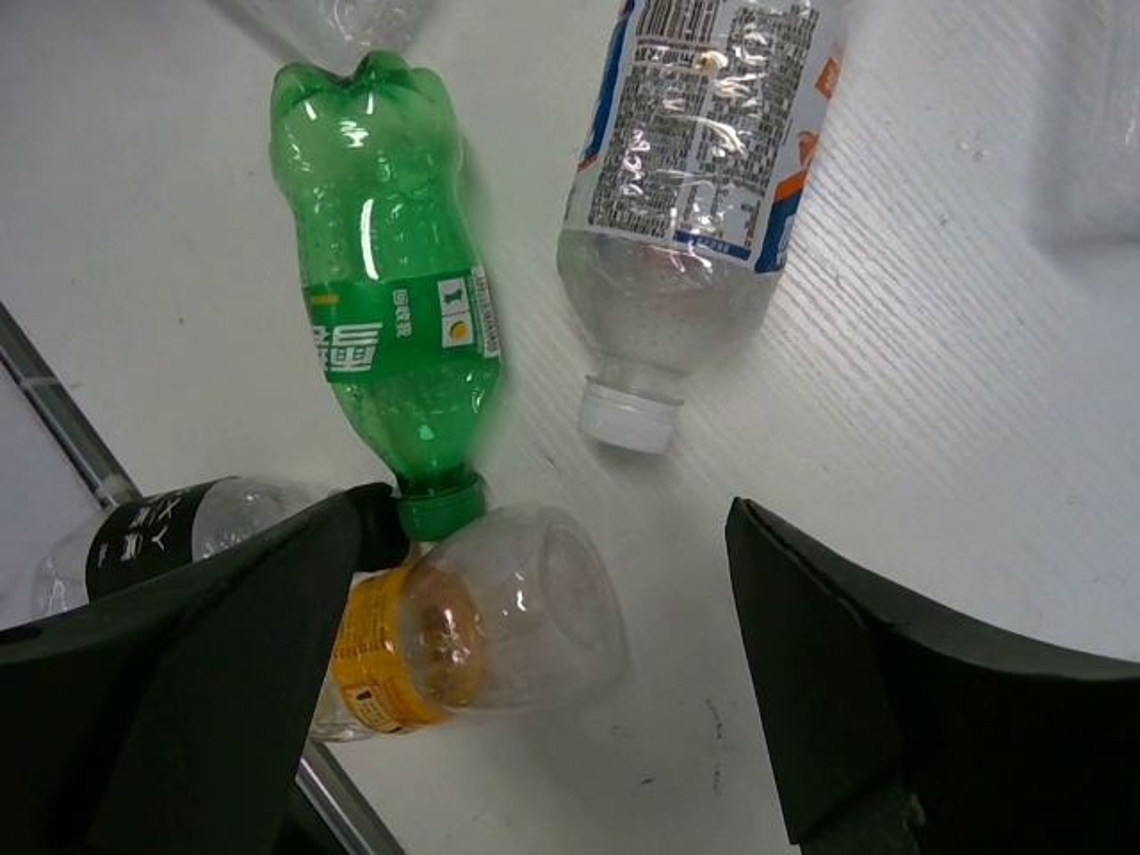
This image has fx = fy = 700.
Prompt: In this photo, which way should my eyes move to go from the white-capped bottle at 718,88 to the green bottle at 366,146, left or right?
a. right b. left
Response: b. left

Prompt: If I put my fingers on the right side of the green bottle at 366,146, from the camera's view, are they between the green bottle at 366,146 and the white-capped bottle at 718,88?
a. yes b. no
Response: a. yes

